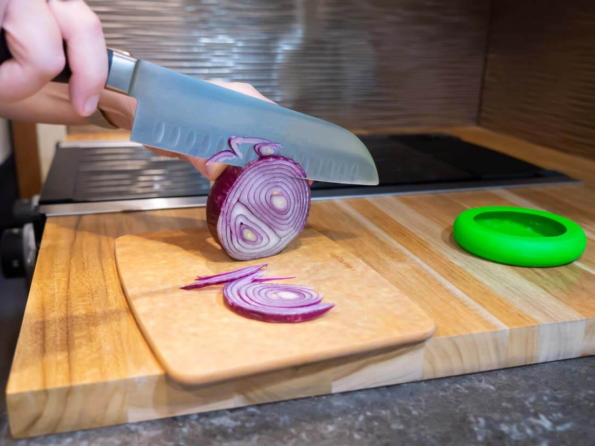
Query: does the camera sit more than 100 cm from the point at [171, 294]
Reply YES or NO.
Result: NO
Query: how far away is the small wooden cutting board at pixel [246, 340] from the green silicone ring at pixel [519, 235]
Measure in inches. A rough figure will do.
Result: 10
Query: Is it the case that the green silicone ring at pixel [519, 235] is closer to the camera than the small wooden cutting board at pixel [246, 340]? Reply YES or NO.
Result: NO
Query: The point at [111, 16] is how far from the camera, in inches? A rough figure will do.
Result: 42
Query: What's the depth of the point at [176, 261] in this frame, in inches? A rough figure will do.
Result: 27
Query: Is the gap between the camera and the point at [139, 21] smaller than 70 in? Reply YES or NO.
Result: YES
